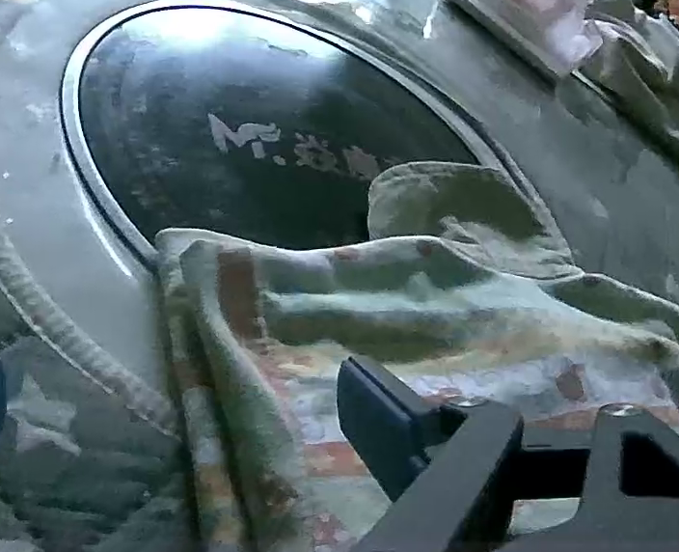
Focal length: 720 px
**How far is the dark round inset at (x=266, y=114) from me, looking through this camera?**
32 cm.

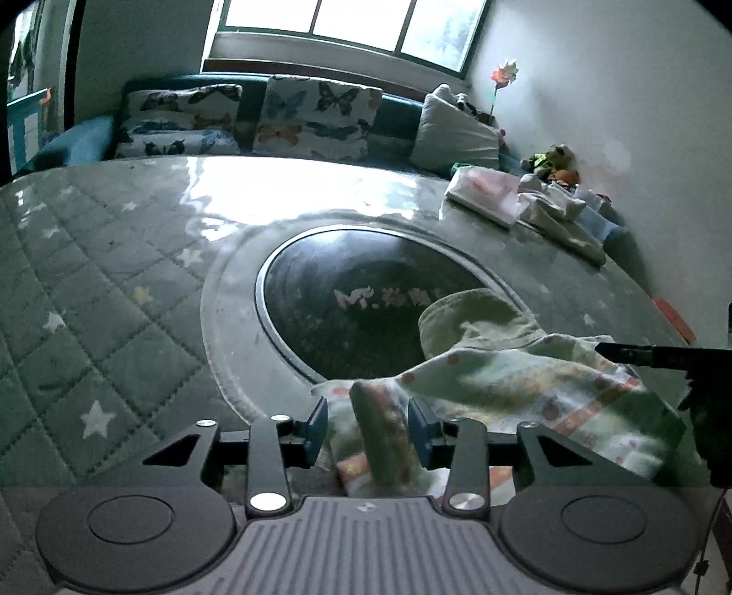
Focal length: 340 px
**How far is the quilted star-print tabletop at (x=92, y=284) from me, looking through this camera?**
20 cm.

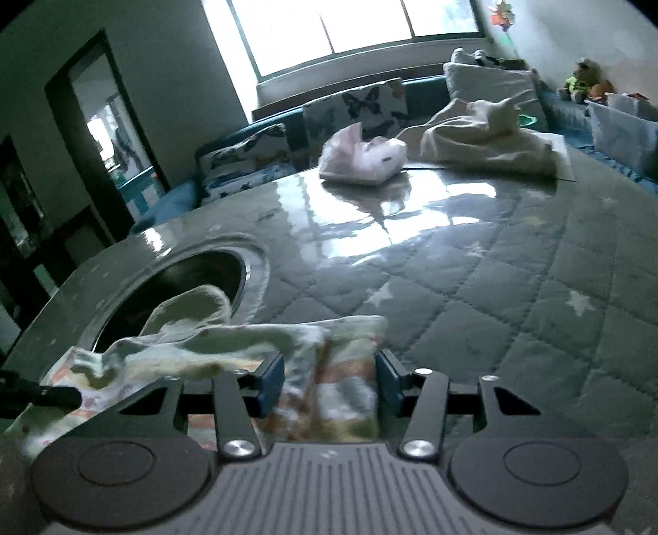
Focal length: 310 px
**How far is the butterfly-print sofa at (x=354, y=107) from me, looking through this camera?**
150 cm.

